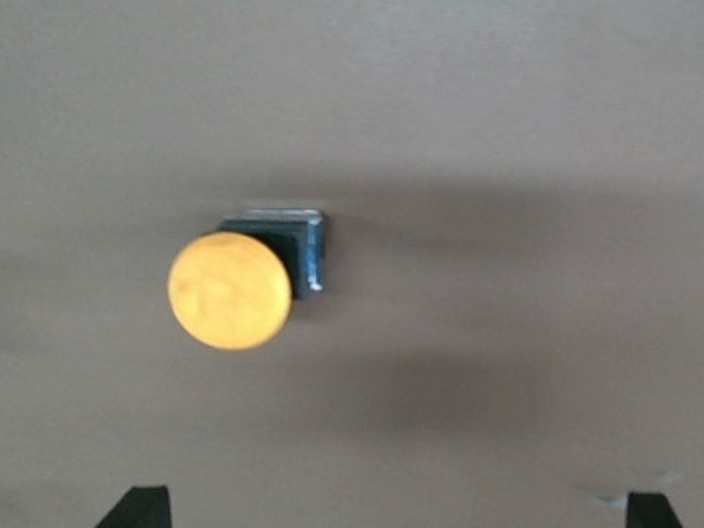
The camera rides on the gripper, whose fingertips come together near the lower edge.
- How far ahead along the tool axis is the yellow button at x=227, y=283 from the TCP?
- 0.089 m
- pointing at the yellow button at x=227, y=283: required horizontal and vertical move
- Left 0.062 m and up 0.033 m
